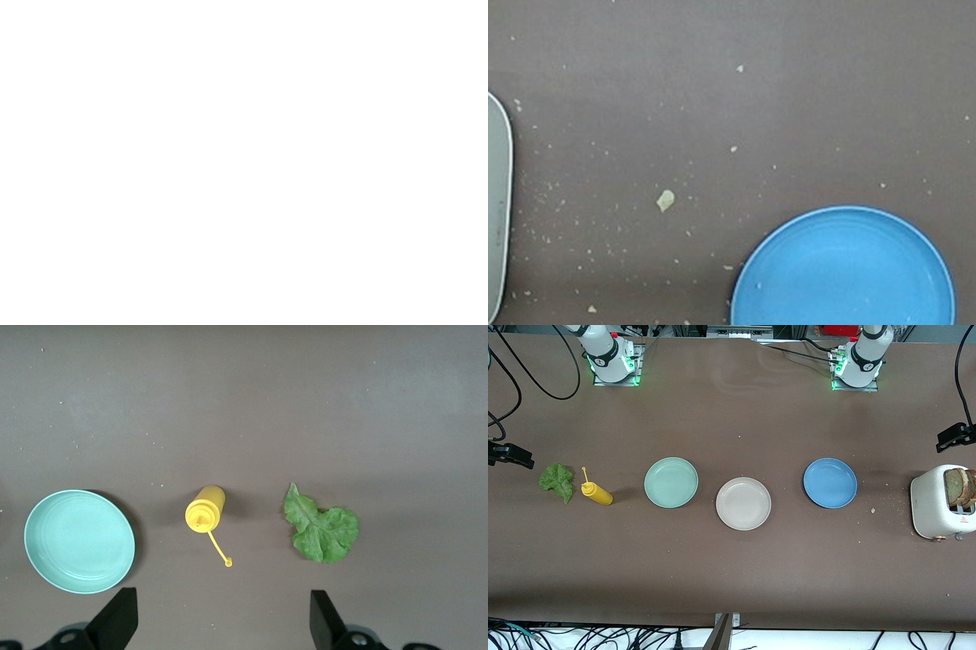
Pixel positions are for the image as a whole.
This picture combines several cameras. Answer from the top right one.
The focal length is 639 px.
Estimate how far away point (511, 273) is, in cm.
58.9
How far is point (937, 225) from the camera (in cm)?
57.0
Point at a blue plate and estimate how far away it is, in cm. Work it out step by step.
Pixel: (842, 312)
Endpoints: (730, 315), (955, 315)
Size in pixels = 955 − 730 = 225 px
Real size ≈ 20.0 cm
Distance from the camera = focal length × real size ÷ size in pixels = 639 × 20.0 ÷ 225 = 56.8 cm
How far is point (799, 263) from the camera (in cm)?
57.4
